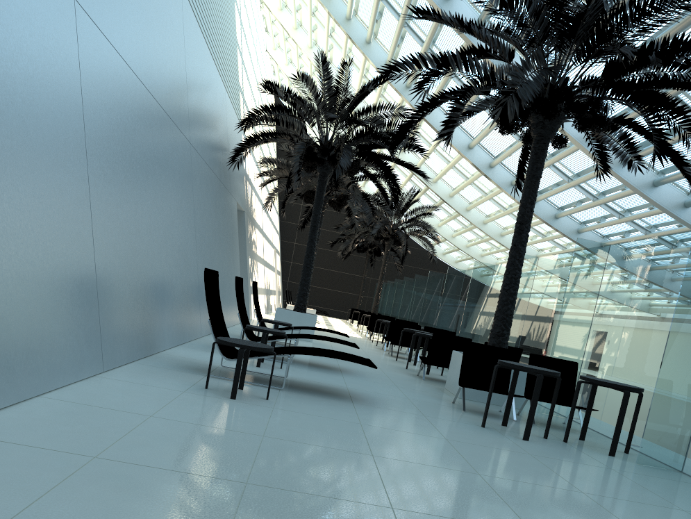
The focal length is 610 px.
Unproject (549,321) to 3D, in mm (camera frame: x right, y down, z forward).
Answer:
(3576, 1077, 10604)

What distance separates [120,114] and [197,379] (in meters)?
2.95

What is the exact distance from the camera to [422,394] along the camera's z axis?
8.43 metres

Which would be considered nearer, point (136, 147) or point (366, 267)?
point (136, 147)

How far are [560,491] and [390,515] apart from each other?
1.87 metres

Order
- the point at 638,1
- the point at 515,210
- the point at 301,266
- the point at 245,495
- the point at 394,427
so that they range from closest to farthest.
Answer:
the point at 245,495 < the point at 394,427 < the point at 638,1 < the point at 515,210 < the point at 301,266

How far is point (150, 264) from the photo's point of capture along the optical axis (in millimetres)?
7546

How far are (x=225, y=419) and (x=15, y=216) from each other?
2.02m

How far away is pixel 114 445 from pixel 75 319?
1.94 meters

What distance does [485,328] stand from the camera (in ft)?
46.8

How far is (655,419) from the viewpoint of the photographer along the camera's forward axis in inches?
240

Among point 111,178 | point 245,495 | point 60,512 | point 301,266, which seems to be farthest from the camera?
point 301,266

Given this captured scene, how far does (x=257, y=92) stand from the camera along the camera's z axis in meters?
26.3

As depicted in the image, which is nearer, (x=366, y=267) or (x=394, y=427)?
(x=394, y=427)

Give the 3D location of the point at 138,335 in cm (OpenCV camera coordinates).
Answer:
(-234, 85, 679)

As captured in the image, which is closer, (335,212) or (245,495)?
(245,495)

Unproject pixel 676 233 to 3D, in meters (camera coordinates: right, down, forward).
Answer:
(3.97, -0.29, 7.46)

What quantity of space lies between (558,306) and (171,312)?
6.36m

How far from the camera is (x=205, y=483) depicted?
3.02 metres

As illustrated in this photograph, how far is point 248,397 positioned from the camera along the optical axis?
5729 millimetres

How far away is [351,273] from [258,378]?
3284 cm

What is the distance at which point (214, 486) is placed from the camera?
3001 millimetres

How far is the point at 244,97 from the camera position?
20.7m
